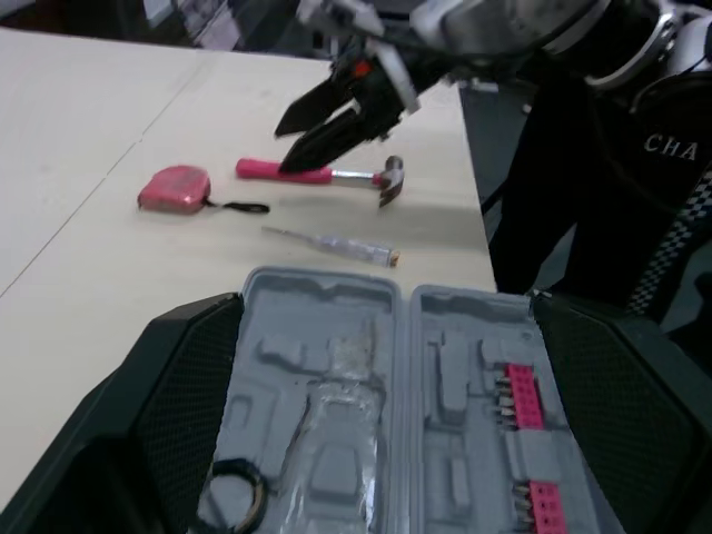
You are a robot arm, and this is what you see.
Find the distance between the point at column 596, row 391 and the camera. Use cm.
7.7 centimeters
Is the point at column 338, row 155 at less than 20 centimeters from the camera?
no
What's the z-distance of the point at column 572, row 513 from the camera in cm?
23.4 centimeters
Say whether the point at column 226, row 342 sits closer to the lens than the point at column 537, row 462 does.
yes
